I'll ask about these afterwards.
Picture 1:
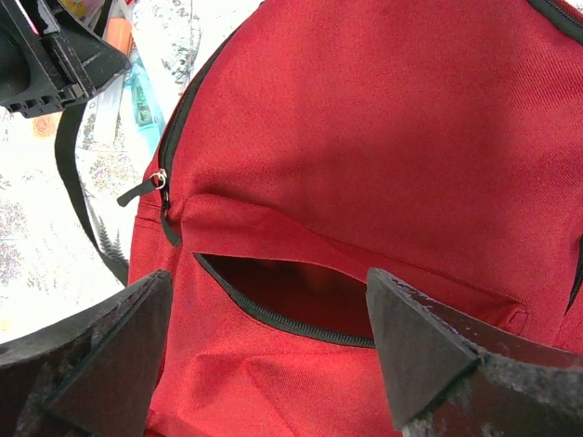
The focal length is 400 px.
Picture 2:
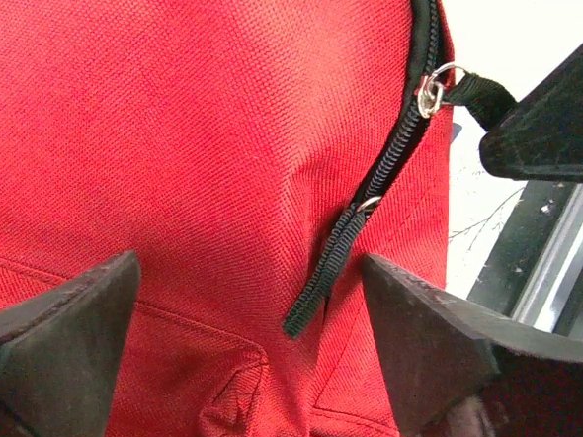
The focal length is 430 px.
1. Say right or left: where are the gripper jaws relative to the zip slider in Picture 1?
right
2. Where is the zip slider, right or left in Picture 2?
right
